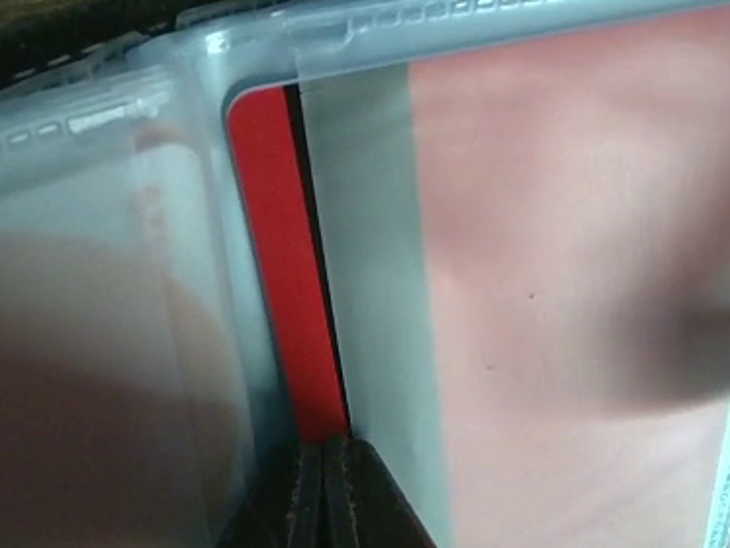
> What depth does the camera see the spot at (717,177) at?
0.080 metres
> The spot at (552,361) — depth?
0.090 metres
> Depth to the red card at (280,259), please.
0.075 metres
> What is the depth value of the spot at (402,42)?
0.065 metres
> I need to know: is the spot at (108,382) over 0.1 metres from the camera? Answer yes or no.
No
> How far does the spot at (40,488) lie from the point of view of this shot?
0.069 metres
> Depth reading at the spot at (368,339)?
0.083 metres
